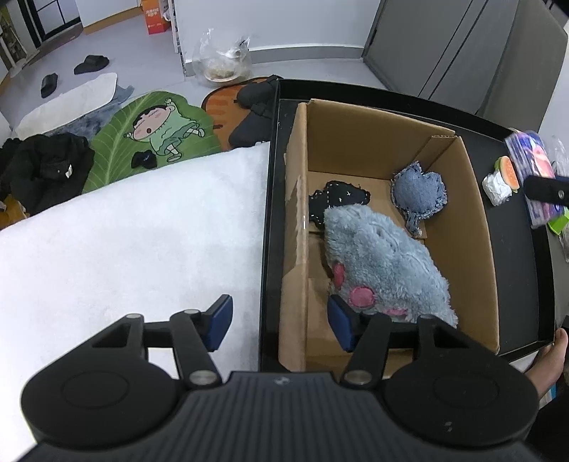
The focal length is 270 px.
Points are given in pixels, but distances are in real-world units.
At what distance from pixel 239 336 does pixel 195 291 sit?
5.6 centimetres

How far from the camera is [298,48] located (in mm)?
1028

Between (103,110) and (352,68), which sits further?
(352,68)

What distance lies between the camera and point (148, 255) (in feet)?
0.768

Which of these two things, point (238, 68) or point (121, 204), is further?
point (238, 68)

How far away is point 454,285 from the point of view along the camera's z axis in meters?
0.199

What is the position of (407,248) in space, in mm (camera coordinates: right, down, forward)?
(84, 8, 162)

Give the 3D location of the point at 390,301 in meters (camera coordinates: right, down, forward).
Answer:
(0.076, 0.044, 0.167)

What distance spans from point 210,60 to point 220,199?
925 millimetres

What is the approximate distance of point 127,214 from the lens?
0.248 m

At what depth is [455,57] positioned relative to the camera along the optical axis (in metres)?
0.655

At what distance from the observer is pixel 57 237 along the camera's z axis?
23.2 centimetres

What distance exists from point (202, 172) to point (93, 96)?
119.2cm

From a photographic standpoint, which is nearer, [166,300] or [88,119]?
[166,300]

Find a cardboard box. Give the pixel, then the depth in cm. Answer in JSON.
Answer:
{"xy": [462, 199], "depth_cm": 19.5}

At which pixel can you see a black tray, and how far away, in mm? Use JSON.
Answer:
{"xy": [505, 269], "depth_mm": 256}

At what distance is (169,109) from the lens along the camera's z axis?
889 mm

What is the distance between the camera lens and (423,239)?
0.256m

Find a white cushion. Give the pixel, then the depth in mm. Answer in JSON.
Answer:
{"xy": [124, 241], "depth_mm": 237}

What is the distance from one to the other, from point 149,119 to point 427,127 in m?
0.990
